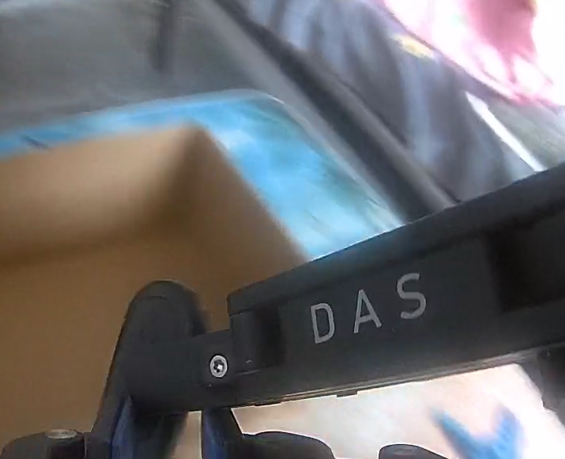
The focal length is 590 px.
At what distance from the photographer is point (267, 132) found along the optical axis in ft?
2.130

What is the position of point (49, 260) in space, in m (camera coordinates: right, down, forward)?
(-0.184, 0.023, 0.447)

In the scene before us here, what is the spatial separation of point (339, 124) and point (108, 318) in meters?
0.610

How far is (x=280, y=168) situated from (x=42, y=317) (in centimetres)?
29.1

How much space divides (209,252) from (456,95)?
0.382 metres

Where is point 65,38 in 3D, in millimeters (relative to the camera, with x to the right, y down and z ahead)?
(-650, -608, 1703)

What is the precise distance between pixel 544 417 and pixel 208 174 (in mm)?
346

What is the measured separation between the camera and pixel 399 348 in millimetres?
75

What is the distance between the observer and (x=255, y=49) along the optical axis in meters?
1.140

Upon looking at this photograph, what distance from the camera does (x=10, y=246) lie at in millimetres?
436

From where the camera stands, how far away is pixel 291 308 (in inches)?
3.54

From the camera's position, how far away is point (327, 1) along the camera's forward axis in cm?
85.1

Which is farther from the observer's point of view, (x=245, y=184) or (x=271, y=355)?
(x=245, y=184)

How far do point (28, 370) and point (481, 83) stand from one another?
24.08 inches

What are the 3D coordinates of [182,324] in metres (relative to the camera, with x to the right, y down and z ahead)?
(-0.025, 0.024, 0.148)

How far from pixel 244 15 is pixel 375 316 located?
45.84 inches

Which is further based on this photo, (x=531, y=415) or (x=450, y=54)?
(x=450, y=54)

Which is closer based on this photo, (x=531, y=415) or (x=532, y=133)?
(x=531, y=415)

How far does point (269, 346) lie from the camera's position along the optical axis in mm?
94

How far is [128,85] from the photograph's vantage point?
156.4 cm

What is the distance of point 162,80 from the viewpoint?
1615mm

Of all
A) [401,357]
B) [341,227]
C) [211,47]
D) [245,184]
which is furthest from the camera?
[211,47]

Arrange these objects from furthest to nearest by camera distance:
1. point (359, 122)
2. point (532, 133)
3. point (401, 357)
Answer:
point (359, 122), point (532, 133), point (401, 357)
